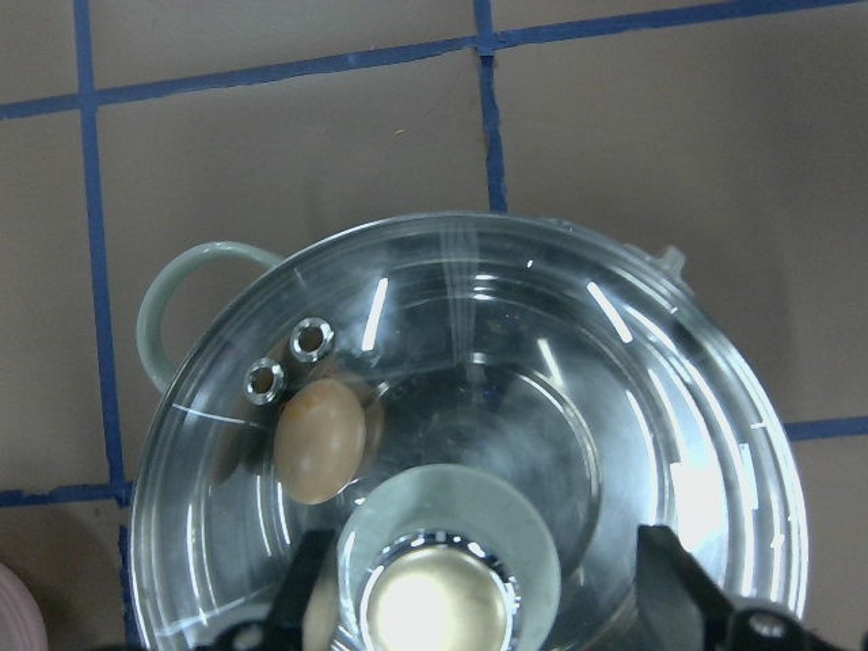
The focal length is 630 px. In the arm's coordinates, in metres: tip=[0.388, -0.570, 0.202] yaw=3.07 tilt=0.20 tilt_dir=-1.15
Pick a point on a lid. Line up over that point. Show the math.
Lid: pixel (643, 441)
Where the gripper would land: (486, 541)
Gap right in the picture ≈ 0.069 m
Gap up in the picture ≈ 0.014 m
Picture right, in the arm's axes = (cos(yaw), sin(yaw)) = (cos(3.07), sin(3.07)) = (-0.997, 0.072)
Picture up, in the arm's axes = (-sin(yaw), cos(yaw)) = (-0.072, -0.997)
Move = gap right · picture right + gap up · picture up = 0.069 · (-0.997, 0.072) + 0.014 · (-0.072, -0.997) = (-0.070, -0.009) m
New position = tip + move = (0.388, -0.570) + (-0.070, -0.009) = (0.318, -0.579) m
Length of the move = √((-0.070)² + (-0.009)²) = 0.071 m
Lined up before the move (within 0.02 m)? 0.071 ≥ 0.02, so no
